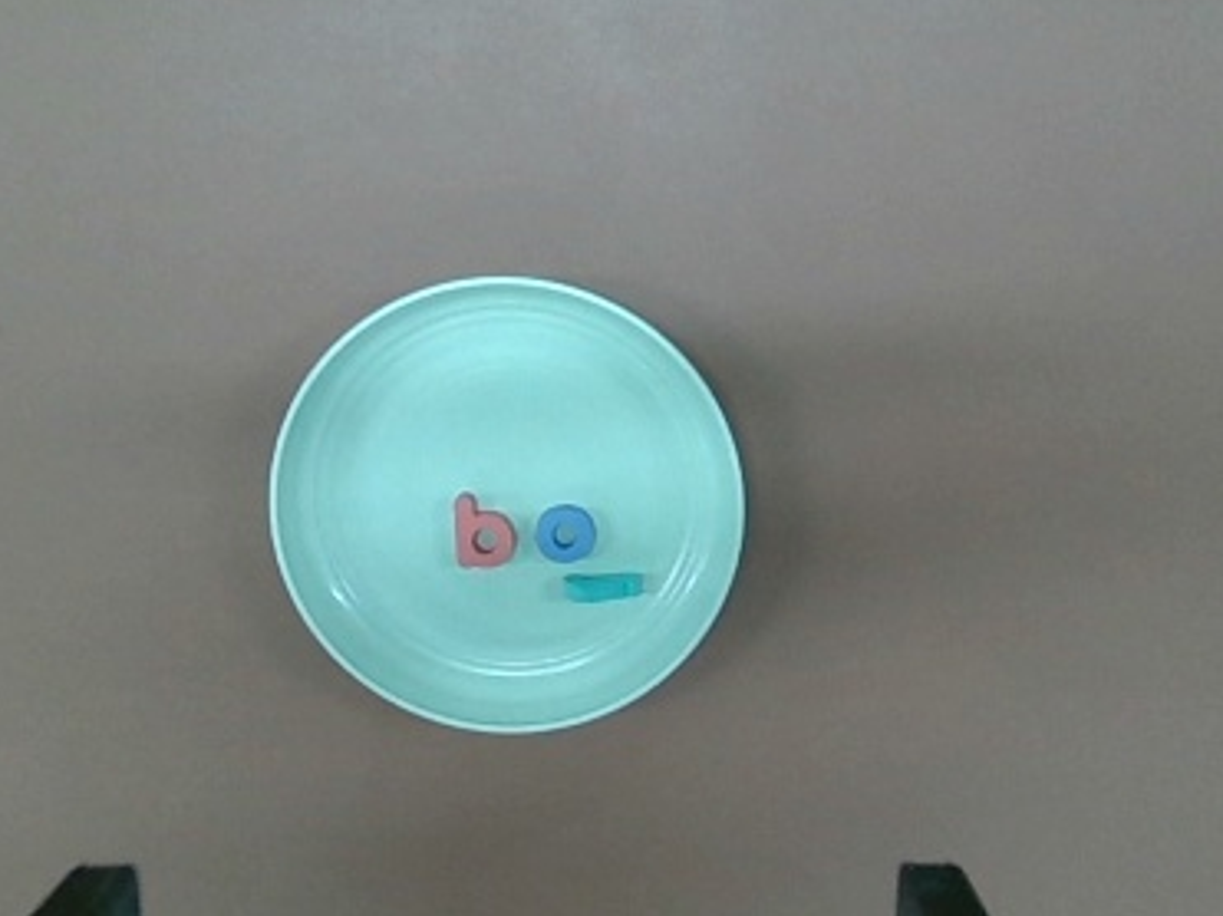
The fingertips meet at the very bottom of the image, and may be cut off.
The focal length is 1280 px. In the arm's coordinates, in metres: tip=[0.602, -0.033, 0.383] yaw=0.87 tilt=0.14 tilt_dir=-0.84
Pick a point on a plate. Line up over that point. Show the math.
Plate: pixel (509, 502)
Going straight down, the gripper lands at: (596, 350)
Gap right in the picture ≈ -0.039 m
Gap up in the picture ≈ -0.067 m
Picture right, in the arm's axes = (cos(yaw), sin(yaw)) = (cos(0.87), sin(0.87)) = (0.645, 0.764)
Picture up, in the arm's axes = (-sin(yaw), cos(yaw)) = (-0.764, 0.645)
Move = gap right × picture right + gap up × picture up = -0.039 × (0.645, 0.764) + (-0.067) × (-0.764, 0.645) = (0.026, -0.073) m
Target = tip + move = (0.602, -0.033) + (0.026, -0.073) = (0.628, -0.106) m
Length of the move = √(0.026² + (-0.073)²) = 0.077 m
Lined up to begin with (within 0.02 m)? 0.077 ≥ 0.02, so no
